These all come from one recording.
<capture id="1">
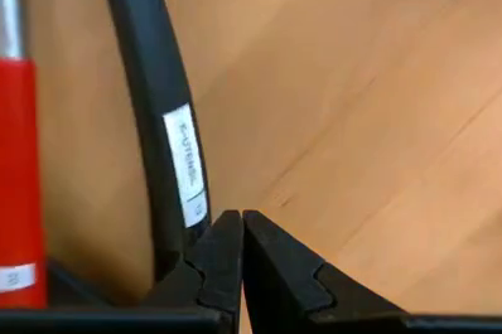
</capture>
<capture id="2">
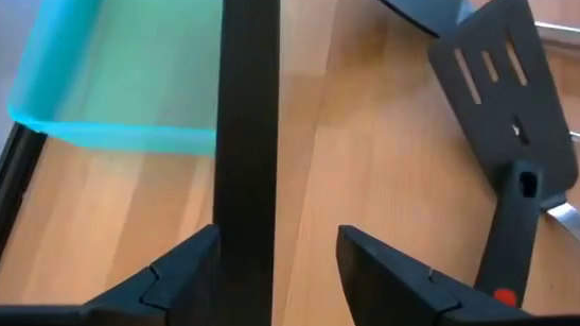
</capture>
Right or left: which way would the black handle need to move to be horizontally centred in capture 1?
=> right
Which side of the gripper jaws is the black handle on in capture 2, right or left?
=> right
